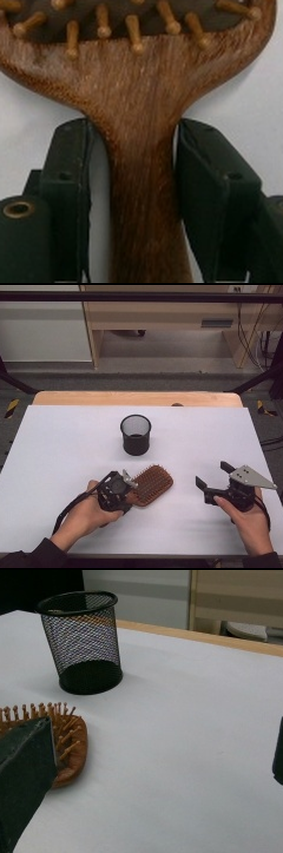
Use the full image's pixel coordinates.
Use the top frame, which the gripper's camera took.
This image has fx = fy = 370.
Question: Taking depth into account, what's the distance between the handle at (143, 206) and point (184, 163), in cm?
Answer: About 1.3 cm, straight-line.

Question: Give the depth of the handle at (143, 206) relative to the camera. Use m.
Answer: 0.086 m, roughly.

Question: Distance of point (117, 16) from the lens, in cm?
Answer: Somewhere near 8.2 cm.

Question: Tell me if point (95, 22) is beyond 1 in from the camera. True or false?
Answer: true

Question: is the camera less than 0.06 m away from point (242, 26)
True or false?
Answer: false

